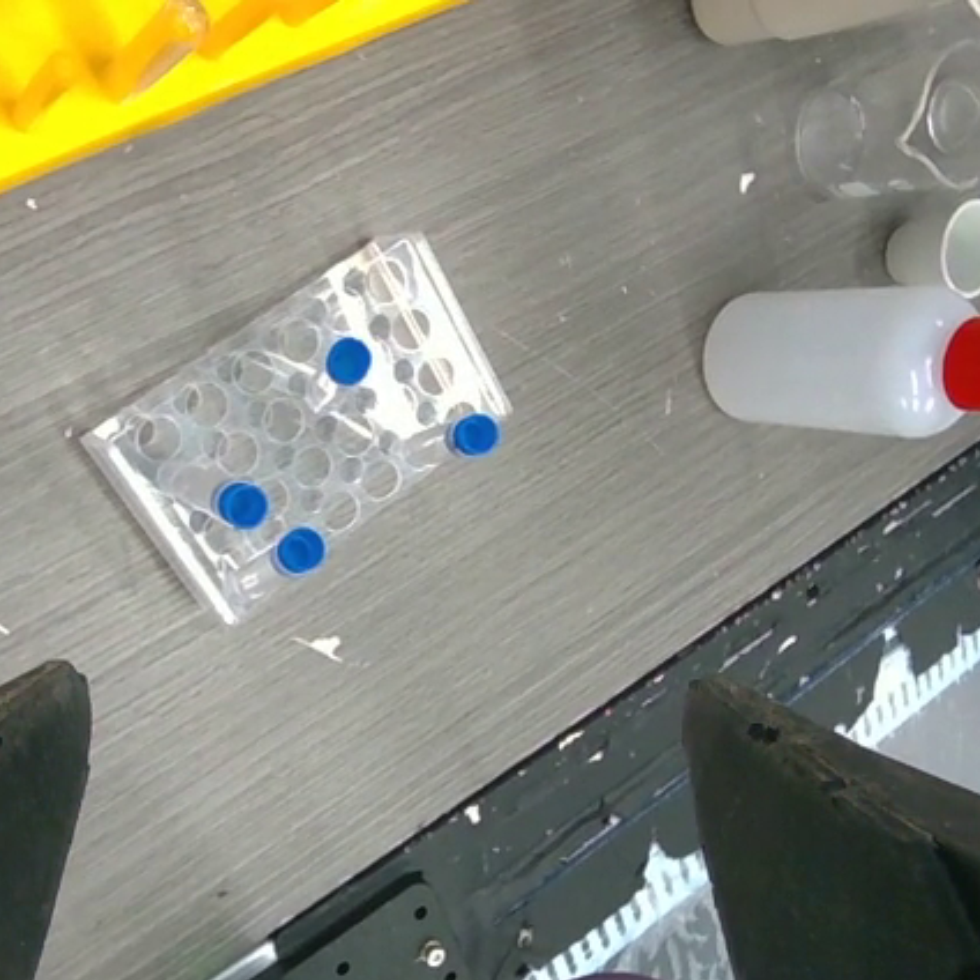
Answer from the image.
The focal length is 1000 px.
Which fits the blank to make this false, farther from or closer to: 'the blue cap at (x=301, y=548) is ___ the camera than the white cup'?
A. closer to
B. farther from
=> B
After a horizontal flip of the image, would the white cup sit on the right side of the blue cap at (x=301, y=548)?
A. no
B. yes
=> A
Suppose a robot drags the white cup a little to the right. Relative to the image, is that toward the centre or away from the centre?
A. away from the centre
B. toward the centre
=> A
Should the photographer's focus distance for the blue cap at (x=301, y=548) be set farther or nearer compared with that for the white cup?
A. farther
B. nearer
=> B
If a pan meant to centre the blue cap at (x=301, y=548) went the wrong way, which edge of the view would the blue cap at (x=301, y=548) drift toward, right or left?
A. right
B. left
=> B
